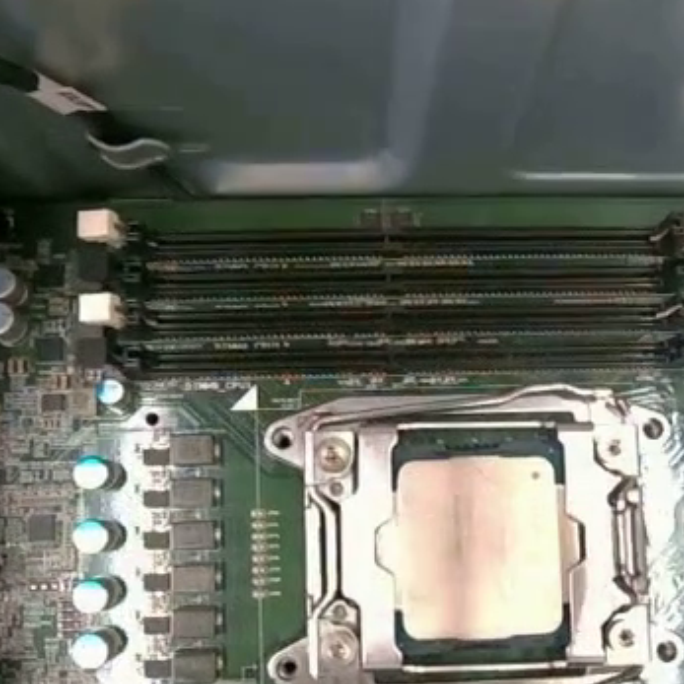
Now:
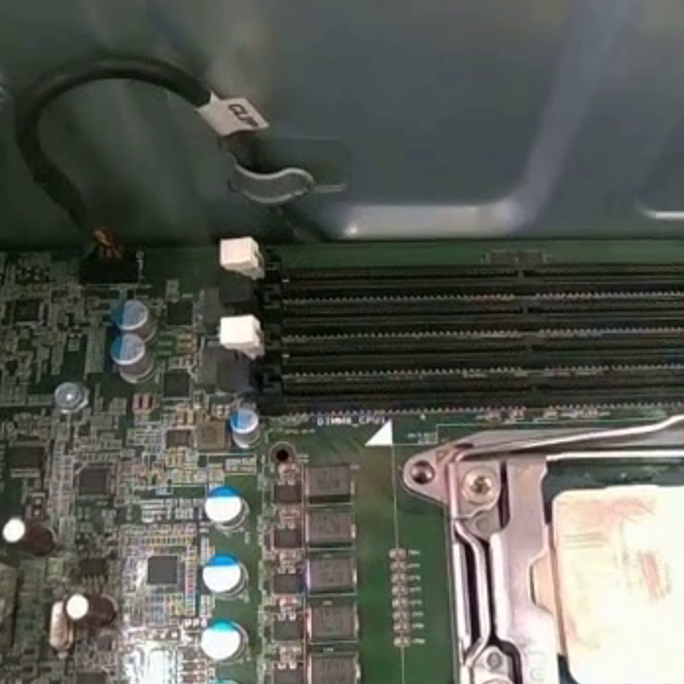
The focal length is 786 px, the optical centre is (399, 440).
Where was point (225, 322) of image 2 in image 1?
[83, 299]
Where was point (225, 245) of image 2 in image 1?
[83, 217]
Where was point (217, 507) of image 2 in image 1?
[85, 475]
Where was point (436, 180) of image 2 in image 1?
[298, 144]
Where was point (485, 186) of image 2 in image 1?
[350, 149]
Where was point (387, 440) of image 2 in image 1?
[252, 405]
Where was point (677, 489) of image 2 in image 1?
[518, 460]
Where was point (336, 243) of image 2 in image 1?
[208, 200]
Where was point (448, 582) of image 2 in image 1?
[303, 541]
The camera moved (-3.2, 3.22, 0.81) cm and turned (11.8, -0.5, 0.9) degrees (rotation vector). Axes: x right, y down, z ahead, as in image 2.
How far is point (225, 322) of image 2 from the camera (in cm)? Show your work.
Match in image 1: (83, 299)
Lens distortion: small
Without the rotation = (83, 299) rotated by (-11.8, 0.5, -0.9) degrees = (95, 467)
Parallax in y = 467 − 322 = 145 px
Pixels from centre = 467 − 440 = 27 px
Depth = (focal length × move down − pixels from centre × move ahead) / parallax = (786 × 3.22 − 27 × 0.81) / 145 = (2530.92 − 21.87) / 145 = 2509.05 / 145 = 17.3 cm
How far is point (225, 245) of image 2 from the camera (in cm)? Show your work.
Match in image 1: (83, 217)
Lens distortion: small
Without the rotation = (83, 217) rotated by (-11.8, 0.5, -0.9) degrees = (100, 390)
Parallax in y = 390 − 245 = 145 px
Pixels from centre = 390 − 440 = -50 px
Depth = (focal length × move down − pixels from centre × move ahead) / parallax = (786 × 3.22 − (-50) × 0.81) / 145 = (2530.92 − (-40.5)) / 145 = 2571.42 / 145 = 17.7 cm
